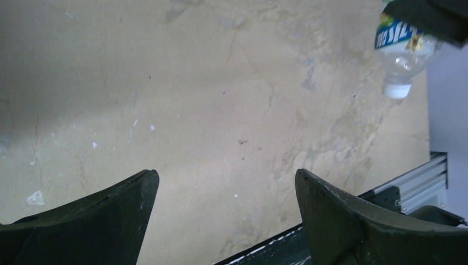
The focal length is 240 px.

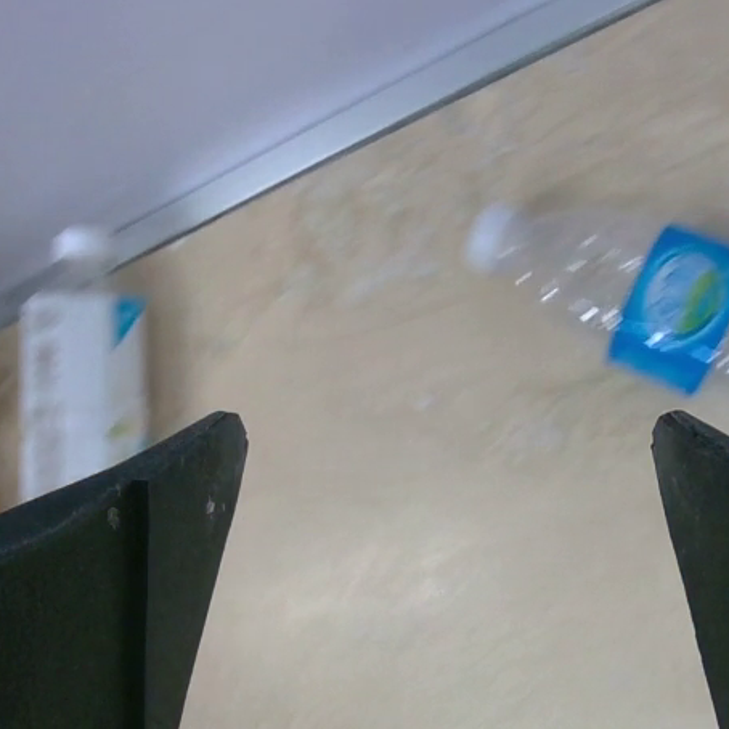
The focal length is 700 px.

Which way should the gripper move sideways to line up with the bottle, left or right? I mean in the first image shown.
Right

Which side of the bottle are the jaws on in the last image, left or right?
Left

